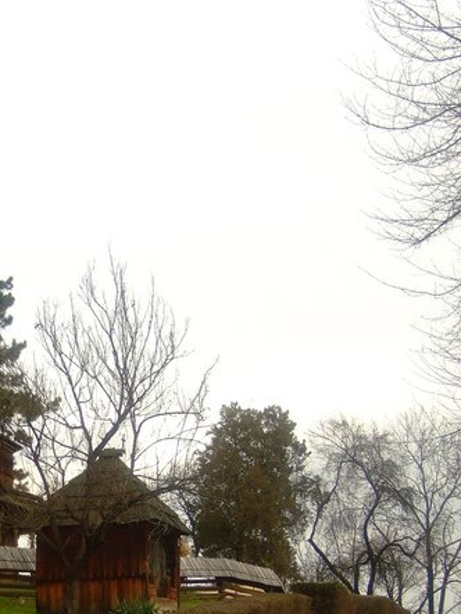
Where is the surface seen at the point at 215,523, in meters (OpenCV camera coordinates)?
(-0.57, 8.86, 50.49)

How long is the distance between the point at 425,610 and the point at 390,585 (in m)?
3.22

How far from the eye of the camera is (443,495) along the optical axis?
60359 mm

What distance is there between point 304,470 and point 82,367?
34.0 meters

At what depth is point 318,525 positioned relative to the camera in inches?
2577

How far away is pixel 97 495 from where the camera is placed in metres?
27.7

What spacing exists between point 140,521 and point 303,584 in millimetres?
6900

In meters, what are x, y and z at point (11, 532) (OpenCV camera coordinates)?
(-6.81, 7.02, 37.84)

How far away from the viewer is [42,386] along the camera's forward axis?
28324 mm

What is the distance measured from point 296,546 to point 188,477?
112 feet

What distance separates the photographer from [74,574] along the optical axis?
92.3ft

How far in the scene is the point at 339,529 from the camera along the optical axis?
65596 mm

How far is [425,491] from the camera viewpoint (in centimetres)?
6015

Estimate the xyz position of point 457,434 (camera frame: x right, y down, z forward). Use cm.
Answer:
(393, 222, 2182)

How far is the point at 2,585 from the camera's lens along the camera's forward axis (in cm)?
3265

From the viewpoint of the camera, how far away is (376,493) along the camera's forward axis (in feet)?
189

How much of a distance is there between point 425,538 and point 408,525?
1758 millimetres
